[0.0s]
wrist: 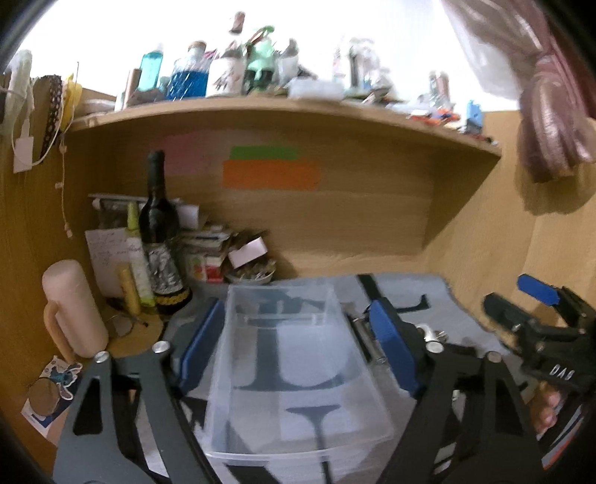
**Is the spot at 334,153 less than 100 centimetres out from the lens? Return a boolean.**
true

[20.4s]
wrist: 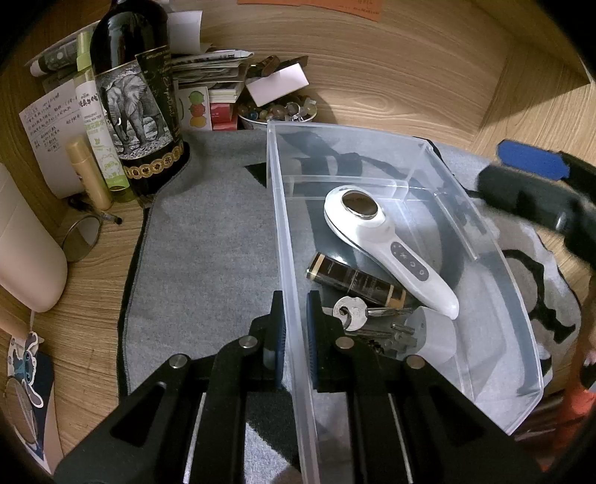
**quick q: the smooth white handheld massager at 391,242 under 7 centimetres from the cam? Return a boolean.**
false

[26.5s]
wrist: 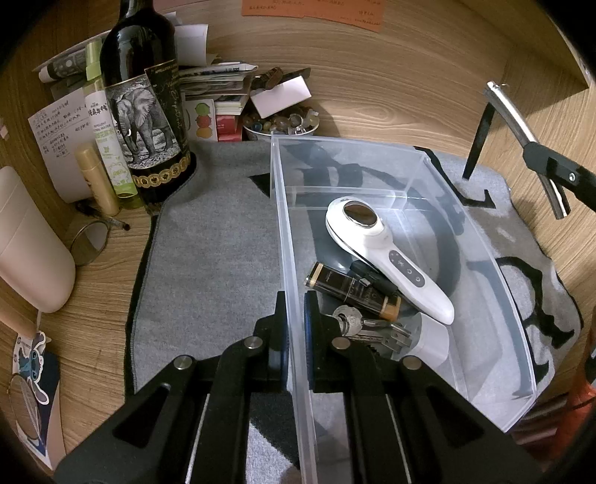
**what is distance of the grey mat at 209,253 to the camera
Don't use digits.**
nineteen centimetres

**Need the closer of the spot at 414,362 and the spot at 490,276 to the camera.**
the spot at 414,362

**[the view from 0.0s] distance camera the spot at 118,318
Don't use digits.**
thirty-two centimetres

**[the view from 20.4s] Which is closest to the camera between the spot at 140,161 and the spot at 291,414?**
the spot at 291,414

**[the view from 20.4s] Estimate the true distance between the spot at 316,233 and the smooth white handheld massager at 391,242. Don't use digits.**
seven centimetres

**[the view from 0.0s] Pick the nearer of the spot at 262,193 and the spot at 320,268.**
the spot at 262,193

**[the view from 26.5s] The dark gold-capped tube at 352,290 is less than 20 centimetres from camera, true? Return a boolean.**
true

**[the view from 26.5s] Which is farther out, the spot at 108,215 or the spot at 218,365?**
the spot at 108,215

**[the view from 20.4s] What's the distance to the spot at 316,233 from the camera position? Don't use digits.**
twenty centimetres

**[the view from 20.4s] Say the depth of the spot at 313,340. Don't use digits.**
eight centimetres

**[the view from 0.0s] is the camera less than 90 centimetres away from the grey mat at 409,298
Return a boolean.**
true

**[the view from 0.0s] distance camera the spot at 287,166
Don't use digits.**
forty-seven centimetres

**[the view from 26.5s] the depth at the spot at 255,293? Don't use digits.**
eighteen centimetres

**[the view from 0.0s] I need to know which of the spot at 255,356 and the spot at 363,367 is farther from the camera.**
the spot at 255,356

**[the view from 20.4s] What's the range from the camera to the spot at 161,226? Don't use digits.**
eighteen centimetres

